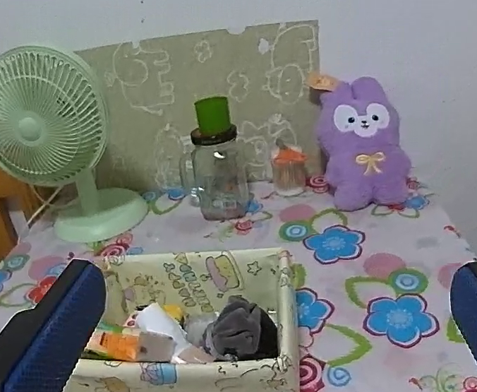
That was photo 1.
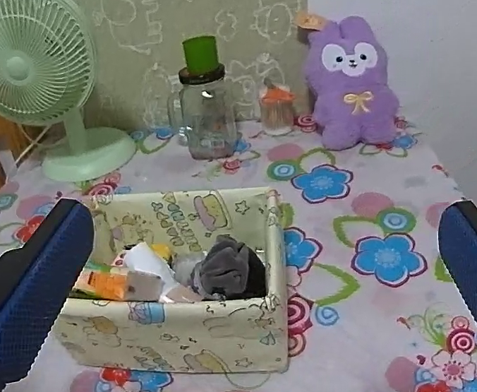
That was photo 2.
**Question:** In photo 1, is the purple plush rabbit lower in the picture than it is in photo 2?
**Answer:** Yes.

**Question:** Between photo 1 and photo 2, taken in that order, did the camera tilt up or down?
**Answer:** Down.

